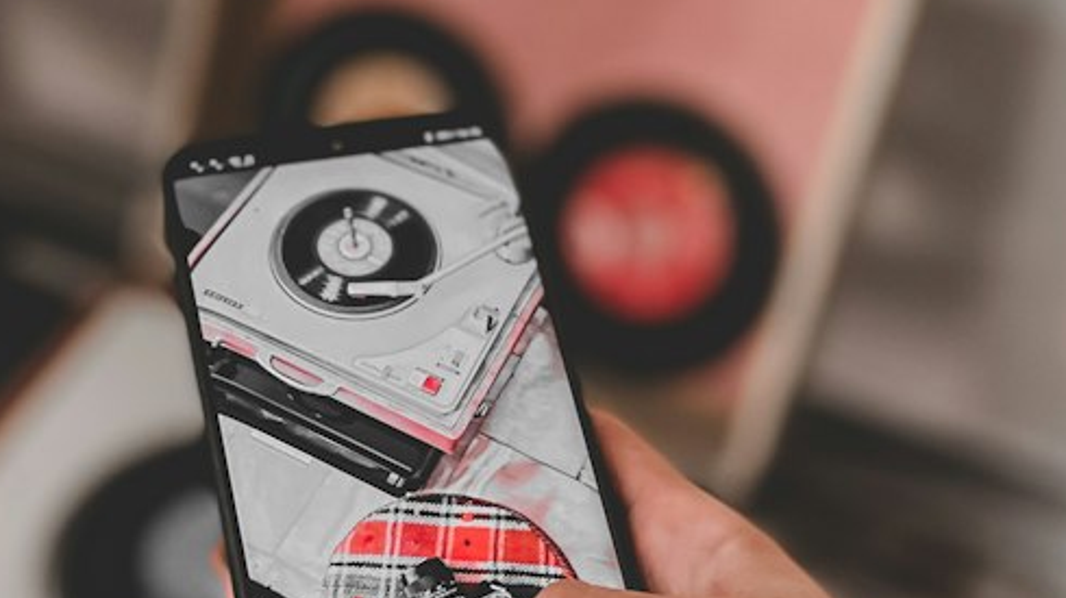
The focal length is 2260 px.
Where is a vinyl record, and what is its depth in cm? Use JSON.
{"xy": [653, 235], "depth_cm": 126.2}
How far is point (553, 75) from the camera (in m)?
1.283
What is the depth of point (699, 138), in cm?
124.4
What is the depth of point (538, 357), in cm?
87.3
